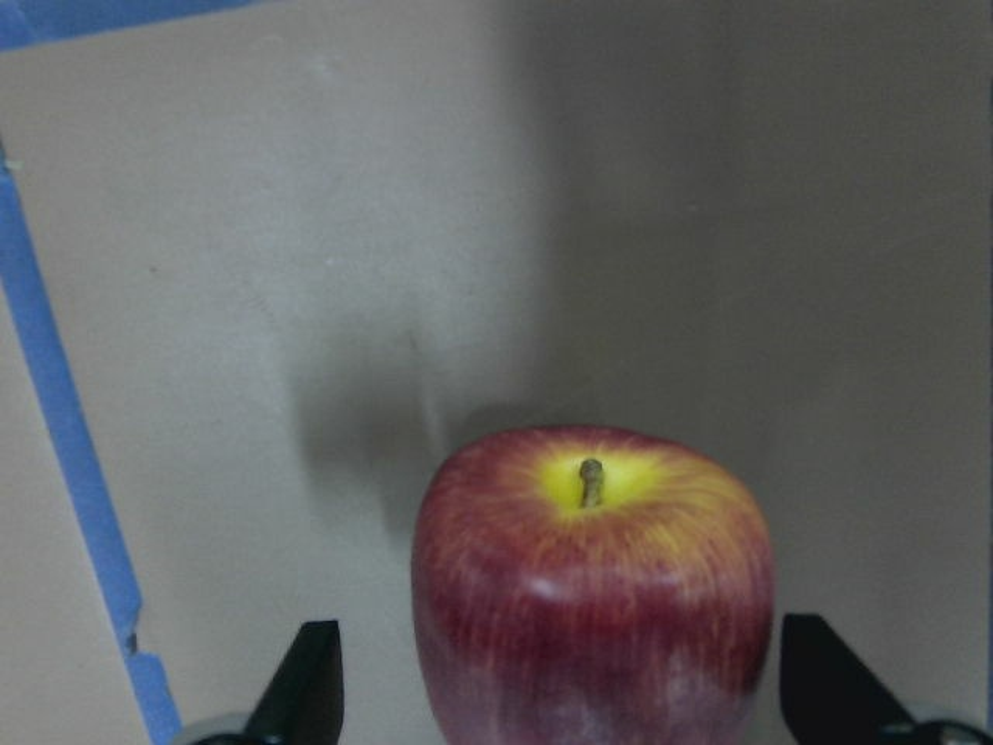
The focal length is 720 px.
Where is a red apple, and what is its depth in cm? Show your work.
Position in the image: (591, 567)
Edges: (413, 585), (771, 585)
Size in pixels = 771 - 413 = 358 px
True size: about 6.7 cm
Depth = focal length * true size / size in pixels = 720 * 6.7 / 358 = 13.5 cm
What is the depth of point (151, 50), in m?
0.161
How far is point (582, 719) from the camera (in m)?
0.122
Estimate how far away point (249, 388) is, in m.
0.181
